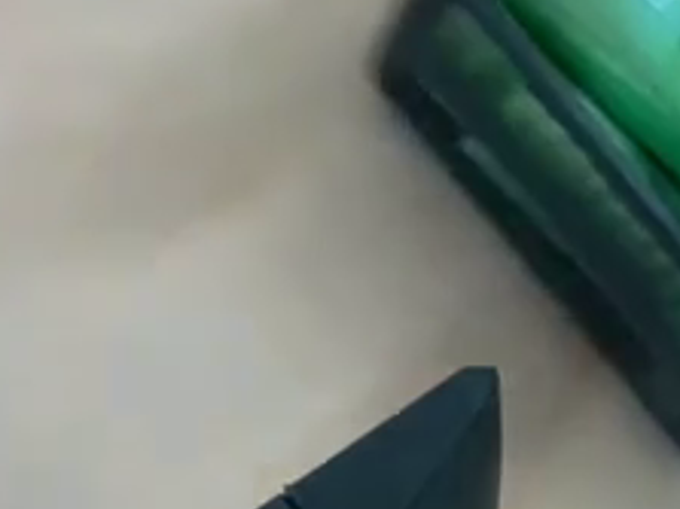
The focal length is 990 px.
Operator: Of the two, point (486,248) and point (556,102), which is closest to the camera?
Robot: point (556,102)
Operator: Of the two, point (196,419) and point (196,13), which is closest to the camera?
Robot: point (196,419)
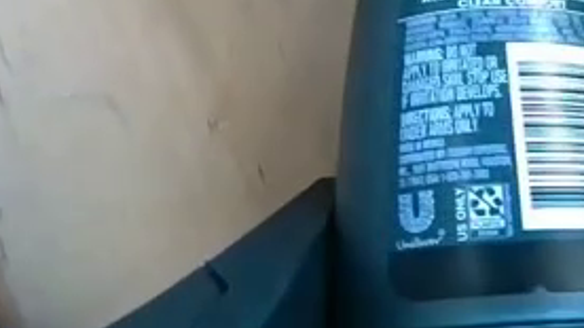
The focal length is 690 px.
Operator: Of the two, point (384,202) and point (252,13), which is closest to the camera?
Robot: point (384,202)
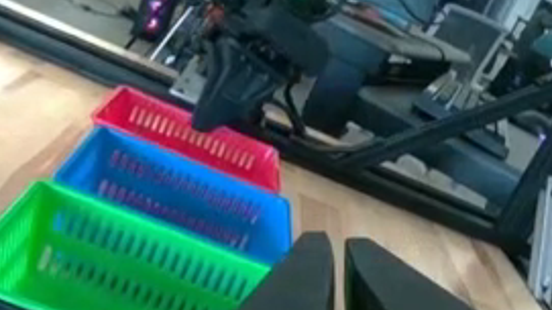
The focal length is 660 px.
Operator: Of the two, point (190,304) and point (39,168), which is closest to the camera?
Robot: point (190,304)
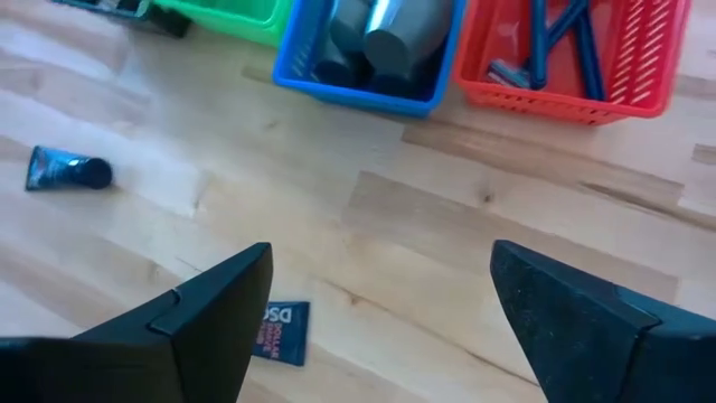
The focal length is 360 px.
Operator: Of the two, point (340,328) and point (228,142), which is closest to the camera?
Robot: point (340,328)
